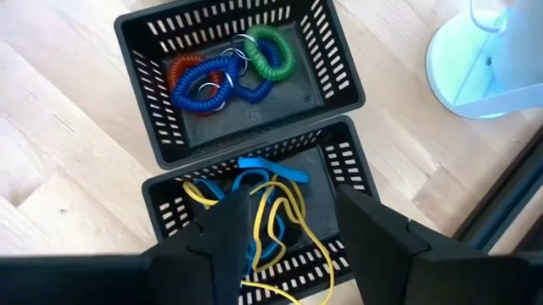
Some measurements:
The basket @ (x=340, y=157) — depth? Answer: Looks like 22.5 centimeters.
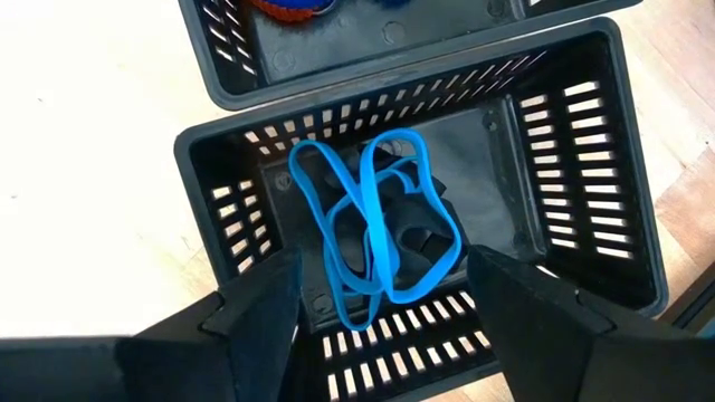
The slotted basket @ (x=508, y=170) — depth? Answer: Looks like 18.1 centimeters.
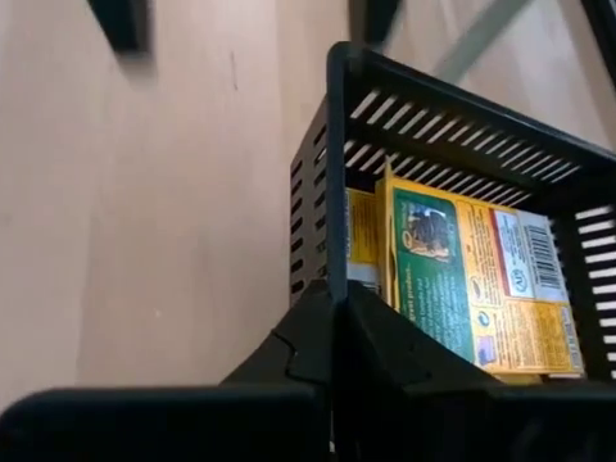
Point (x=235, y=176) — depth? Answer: Looks like 21.6 centimeters.
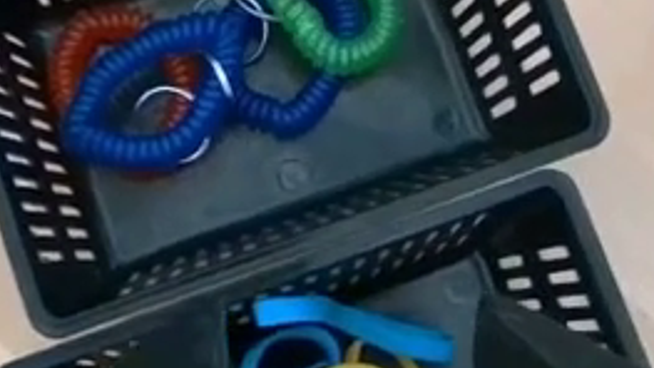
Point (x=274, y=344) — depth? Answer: Looks like 22.2 centimeters.
